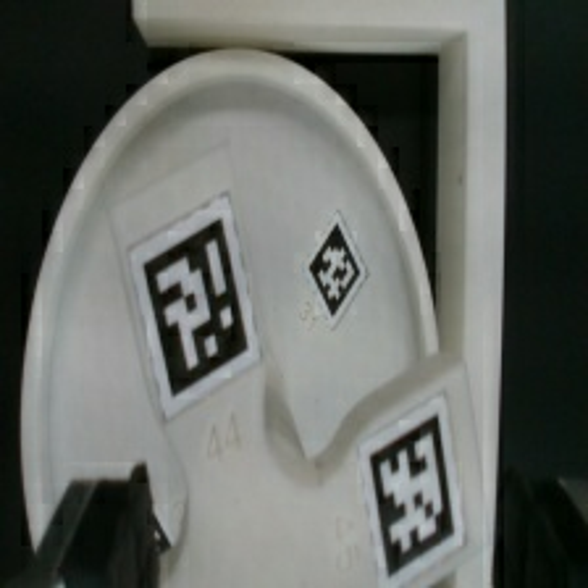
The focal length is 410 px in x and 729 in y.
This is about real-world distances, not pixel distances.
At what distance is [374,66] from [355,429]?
0.14m

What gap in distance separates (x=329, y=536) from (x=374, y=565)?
0.01 metres

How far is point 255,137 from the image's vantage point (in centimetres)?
20.6

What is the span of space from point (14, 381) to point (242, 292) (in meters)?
0.16

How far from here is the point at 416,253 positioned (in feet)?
0.69

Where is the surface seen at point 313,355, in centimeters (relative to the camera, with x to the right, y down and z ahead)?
(0.8, 2.0, 21.9)

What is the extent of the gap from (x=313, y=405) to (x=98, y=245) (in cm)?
11.5

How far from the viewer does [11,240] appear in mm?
197

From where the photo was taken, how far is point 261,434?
10.4cm

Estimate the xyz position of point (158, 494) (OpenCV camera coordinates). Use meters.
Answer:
(-0.070, 0.058, 0.210)

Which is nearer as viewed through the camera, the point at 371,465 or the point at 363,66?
the point at 371,465

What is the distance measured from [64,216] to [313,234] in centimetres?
11.6

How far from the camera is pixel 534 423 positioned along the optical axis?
24.4cm

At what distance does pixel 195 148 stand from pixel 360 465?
13.2 centimetres

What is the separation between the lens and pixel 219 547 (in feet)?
0.34

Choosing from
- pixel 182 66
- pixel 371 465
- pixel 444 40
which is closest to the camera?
pixel 371 465

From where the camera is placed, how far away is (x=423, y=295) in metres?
0.21

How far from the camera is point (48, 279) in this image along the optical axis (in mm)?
186

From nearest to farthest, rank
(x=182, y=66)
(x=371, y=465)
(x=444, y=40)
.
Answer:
(x=371, y=465) < (x=182, y=66) < (x=444, y=40)

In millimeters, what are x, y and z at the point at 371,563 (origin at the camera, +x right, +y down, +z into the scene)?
(20, 41, 111)

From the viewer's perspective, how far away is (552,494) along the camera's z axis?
74 millimetres

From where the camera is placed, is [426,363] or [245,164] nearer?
[426,363]
